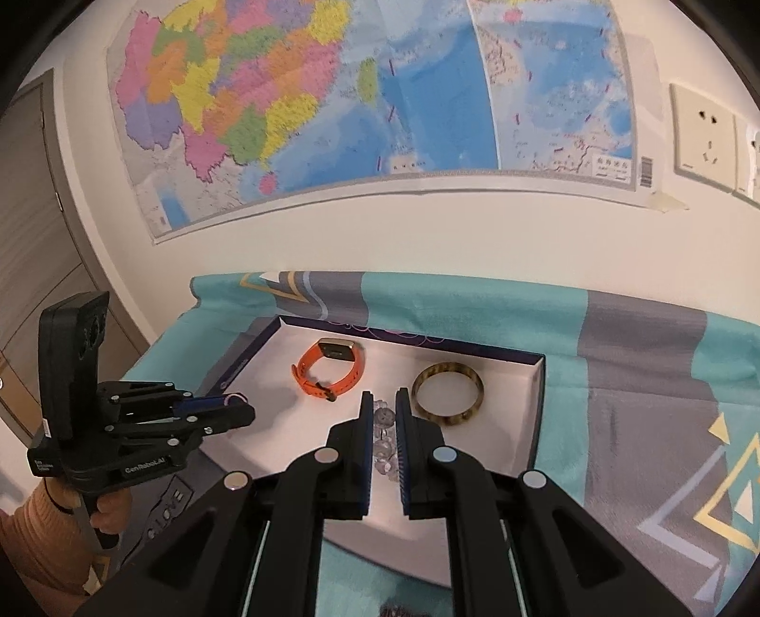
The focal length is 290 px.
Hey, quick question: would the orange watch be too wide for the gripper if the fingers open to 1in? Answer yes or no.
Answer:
yes
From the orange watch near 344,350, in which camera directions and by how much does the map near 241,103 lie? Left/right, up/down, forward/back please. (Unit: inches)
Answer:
left by 5.5in; up by 12.0in; back by 1.5in
